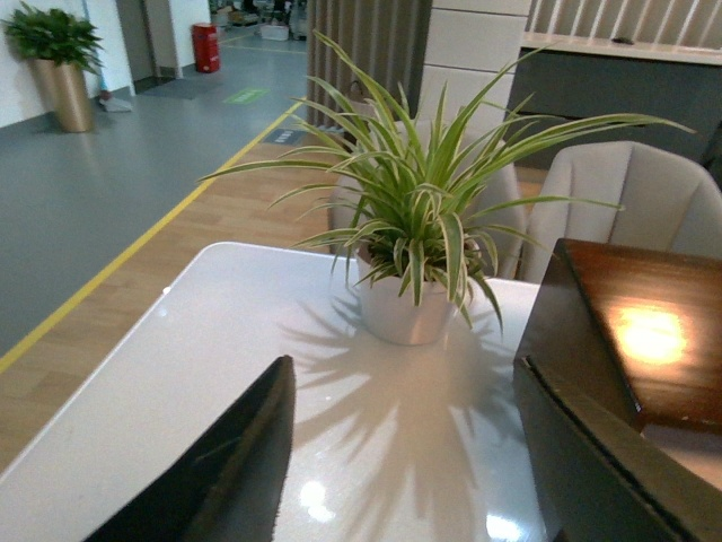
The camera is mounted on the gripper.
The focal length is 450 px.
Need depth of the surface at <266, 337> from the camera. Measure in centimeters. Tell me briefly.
The surface at <266, 337> lies at roughly 65.9 cm from the camera.

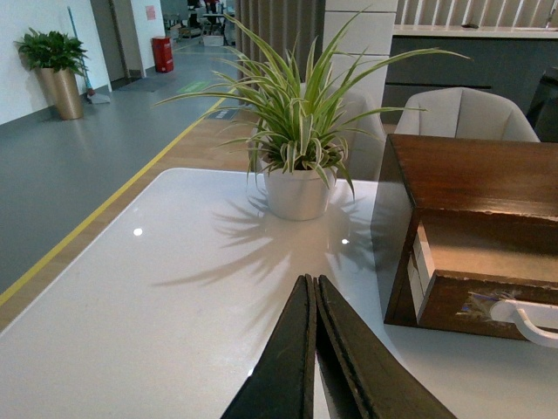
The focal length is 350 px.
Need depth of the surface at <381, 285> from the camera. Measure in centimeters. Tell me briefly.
The surface at <381, 285> lies at roughly 55.4 cm from the camera.

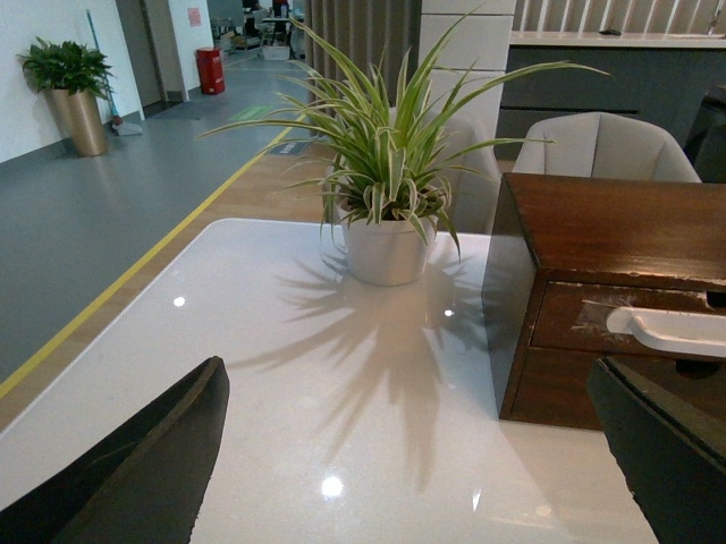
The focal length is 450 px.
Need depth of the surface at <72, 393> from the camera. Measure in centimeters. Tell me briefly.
The surface at <72, 393> lies at roughly 54.8 cm from the camera.

